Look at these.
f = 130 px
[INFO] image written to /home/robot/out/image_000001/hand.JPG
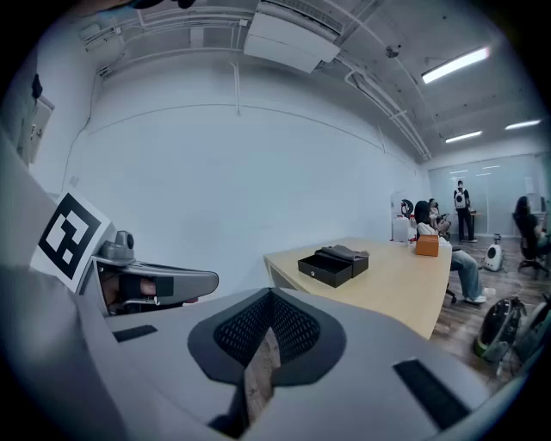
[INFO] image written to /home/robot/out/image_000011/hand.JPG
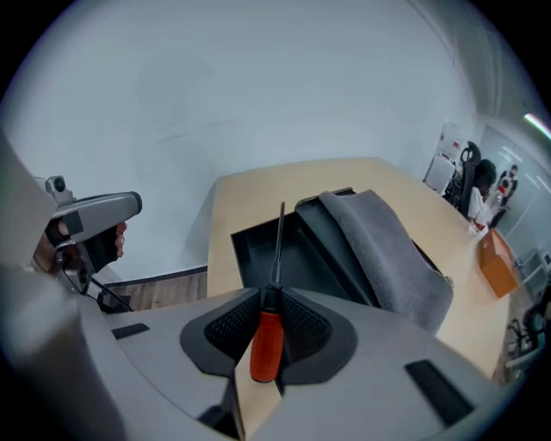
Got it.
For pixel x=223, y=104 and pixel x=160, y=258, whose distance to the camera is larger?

Pixel x=160, y=258.

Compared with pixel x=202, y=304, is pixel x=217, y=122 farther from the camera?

Yes.

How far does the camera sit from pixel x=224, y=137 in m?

Around 0.459 m.

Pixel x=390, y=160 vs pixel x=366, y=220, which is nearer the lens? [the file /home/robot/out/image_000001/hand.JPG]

Pixel x=366, y=220.

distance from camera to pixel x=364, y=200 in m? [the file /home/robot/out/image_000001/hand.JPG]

Around 1.013 m.

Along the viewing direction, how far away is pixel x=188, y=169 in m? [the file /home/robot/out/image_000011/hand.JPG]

Around 0.496 m.

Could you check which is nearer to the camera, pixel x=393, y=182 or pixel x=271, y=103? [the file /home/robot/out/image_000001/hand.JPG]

Pixel x=271, y=103.

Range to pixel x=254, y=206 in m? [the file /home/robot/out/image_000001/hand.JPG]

Around 0.677 m.

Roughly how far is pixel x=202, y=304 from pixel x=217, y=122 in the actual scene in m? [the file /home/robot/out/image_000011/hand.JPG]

Around 0.589 m.

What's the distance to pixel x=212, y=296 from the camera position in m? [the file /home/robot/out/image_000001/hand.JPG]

Around 0.601 m.

